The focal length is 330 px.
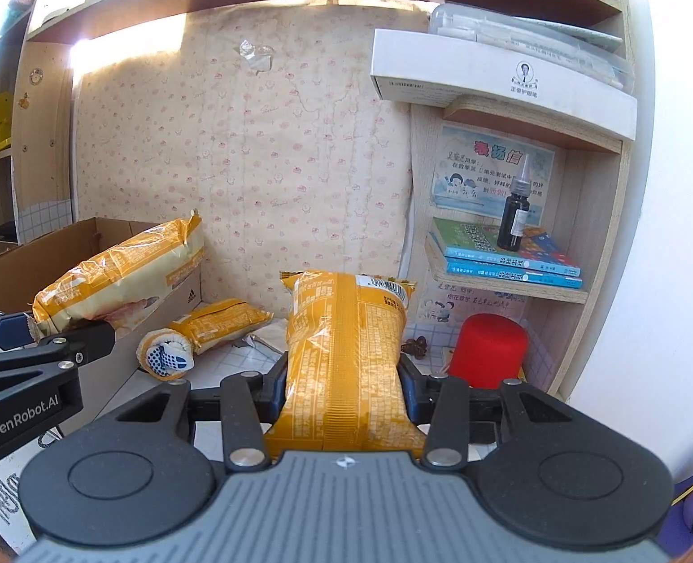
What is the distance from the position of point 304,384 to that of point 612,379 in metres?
0.355

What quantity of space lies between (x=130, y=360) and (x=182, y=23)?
445mm

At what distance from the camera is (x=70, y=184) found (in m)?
0.436

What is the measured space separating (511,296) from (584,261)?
12.6 centimetres

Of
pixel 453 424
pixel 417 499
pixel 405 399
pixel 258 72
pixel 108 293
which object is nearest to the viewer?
pixel 417 499

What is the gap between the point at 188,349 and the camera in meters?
0.315

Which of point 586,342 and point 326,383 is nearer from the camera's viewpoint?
point 326,383

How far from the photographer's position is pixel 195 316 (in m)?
0.365

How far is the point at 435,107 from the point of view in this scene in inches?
12.63

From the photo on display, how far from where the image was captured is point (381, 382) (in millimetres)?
103

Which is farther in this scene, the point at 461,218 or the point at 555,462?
the point at 461,218

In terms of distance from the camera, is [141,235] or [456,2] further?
[456,2]

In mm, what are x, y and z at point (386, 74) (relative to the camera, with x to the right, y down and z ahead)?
(28, -145, 203)

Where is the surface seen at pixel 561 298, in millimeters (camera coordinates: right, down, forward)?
(201, 17, 266)

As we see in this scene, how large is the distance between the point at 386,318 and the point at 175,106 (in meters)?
0.435

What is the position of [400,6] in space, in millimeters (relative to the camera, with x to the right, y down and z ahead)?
(62, -319, 288)

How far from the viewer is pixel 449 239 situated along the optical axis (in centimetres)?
29.9

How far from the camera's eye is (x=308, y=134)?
0.370 m

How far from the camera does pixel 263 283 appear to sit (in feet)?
1.509

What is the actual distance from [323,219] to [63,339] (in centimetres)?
33.2

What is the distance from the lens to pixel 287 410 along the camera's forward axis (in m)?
0.091

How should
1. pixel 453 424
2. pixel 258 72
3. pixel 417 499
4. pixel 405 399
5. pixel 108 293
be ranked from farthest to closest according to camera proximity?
pixel 258 72 > pixel 108 293 > pixel 405 399 > pixel 453 424 > pixel 417 499

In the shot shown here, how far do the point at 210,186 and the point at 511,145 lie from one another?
0.379 m
